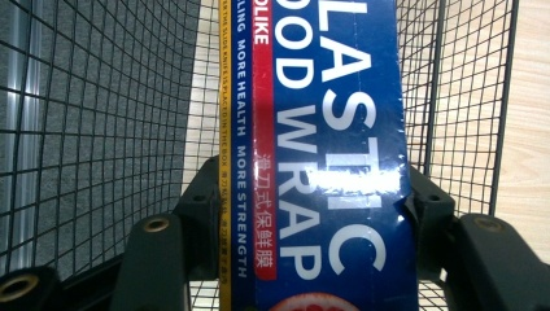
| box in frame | YES. |
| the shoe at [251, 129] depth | No shoe visible. |
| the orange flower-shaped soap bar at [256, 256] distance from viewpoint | Not visible. |
